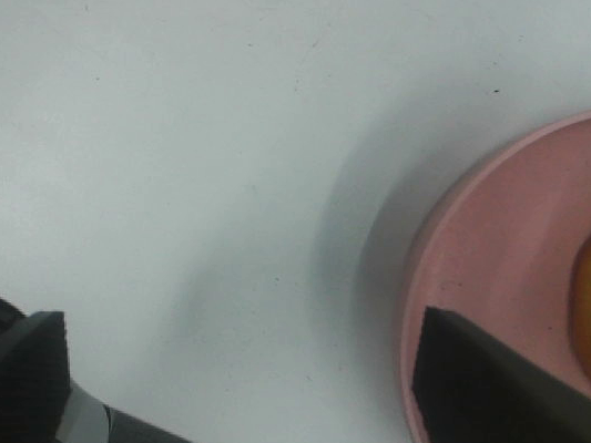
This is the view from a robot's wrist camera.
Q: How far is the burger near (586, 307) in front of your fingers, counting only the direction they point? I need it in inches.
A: 4 inches
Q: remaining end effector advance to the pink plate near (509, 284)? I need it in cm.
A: 13 centimeters
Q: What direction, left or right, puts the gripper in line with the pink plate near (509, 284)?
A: Right
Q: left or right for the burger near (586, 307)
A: Right
